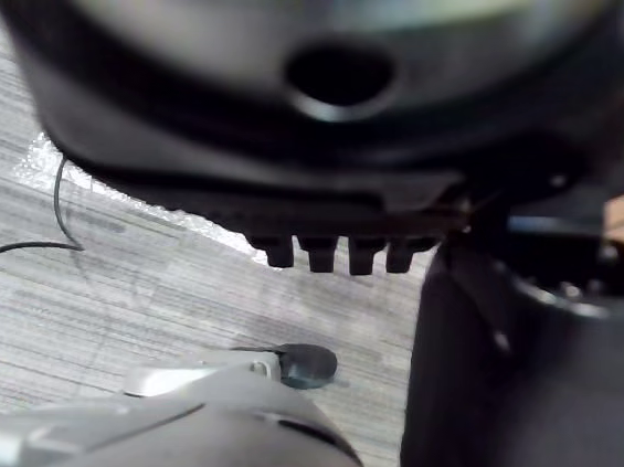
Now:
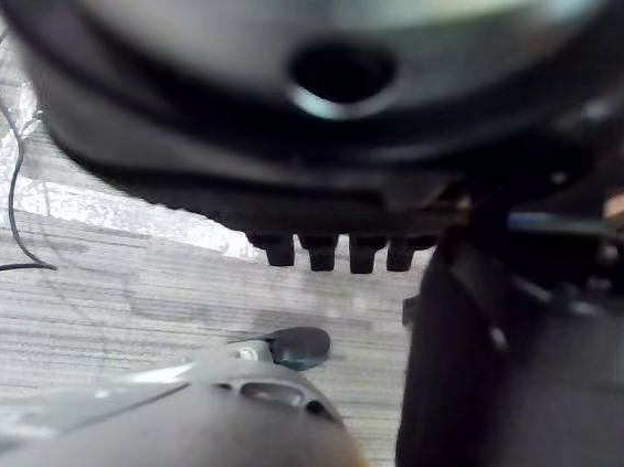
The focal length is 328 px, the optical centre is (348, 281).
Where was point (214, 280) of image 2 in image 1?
[237, 283]
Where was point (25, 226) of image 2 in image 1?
[69, 197]
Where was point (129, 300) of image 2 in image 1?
[153, 287]
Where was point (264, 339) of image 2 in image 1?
[275, 351]
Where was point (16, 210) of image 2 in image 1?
[63, 179]
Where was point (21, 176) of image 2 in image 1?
hidden
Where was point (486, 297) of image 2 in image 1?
on the gripper
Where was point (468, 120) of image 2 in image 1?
on the gripper
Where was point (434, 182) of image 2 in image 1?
on the gripper
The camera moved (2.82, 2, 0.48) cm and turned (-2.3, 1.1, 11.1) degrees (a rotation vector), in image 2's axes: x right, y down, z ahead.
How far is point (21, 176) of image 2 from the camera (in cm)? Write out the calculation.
Match in image 1: hidden, so can't triangulate
Depth ≈ 51.1 cm
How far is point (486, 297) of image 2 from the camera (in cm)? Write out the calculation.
Match in image 1: it moves with the camera, so can't triangulate
Depth ≈ 5.3 cm
